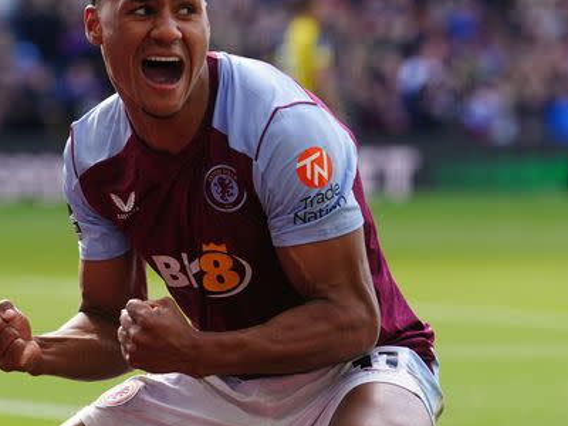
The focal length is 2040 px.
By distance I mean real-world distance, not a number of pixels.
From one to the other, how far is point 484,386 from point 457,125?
23.3 m

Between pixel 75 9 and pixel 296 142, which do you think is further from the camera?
pixel 75 9

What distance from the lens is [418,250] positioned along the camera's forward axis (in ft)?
71.6

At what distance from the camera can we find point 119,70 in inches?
200

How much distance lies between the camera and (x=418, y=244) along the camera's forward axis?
22627 mm

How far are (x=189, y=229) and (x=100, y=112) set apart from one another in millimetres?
463

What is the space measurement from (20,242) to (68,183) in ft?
57.8

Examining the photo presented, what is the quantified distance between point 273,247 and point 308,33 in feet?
66.4

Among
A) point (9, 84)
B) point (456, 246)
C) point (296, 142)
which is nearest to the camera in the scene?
point (296, 142)

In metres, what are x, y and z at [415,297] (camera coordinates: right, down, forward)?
(1.07, 0.69, 16.73)

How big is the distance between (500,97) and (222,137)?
30.3 meters

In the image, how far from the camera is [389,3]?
36.7 meters

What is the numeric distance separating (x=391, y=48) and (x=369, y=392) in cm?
3056

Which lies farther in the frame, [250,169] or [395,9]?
[395,9]

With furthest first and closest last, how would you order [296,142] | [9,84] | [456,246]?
[9,84] → [456,246] → [296,142]

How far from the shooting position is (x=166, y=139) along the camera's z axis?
5.20 m

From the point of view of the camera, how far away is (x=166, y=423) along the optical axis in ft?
17.1

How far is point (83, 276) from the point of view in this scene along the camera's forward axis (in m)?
5.61

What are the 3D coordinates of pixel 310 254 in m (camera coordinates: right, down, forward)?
(0.06, 0.10, 4.90)

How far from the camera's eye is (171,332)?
4656 mm

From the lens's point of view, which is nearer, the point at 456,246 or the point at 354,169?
the point at 354,169

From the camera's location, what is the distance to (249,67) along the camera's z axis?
5249 millimetres

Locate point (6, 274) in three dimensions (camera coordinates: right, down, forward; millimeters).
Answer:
(-2561, 570, 18735)
